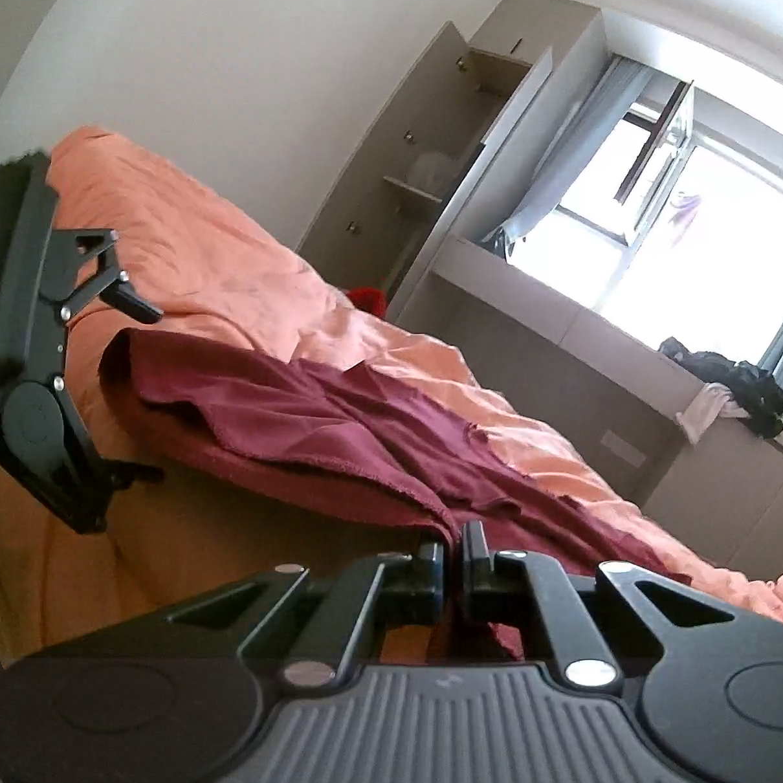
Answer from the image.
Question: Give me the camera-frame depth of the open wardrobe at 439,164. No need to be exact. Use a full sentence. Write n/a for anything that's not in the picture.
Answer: The camera is separated from the open wardrobe at 439,164 by 2.3 m.

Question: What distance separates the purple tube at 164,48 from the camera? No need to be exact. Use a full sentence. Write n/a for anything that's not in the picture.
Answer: n/a

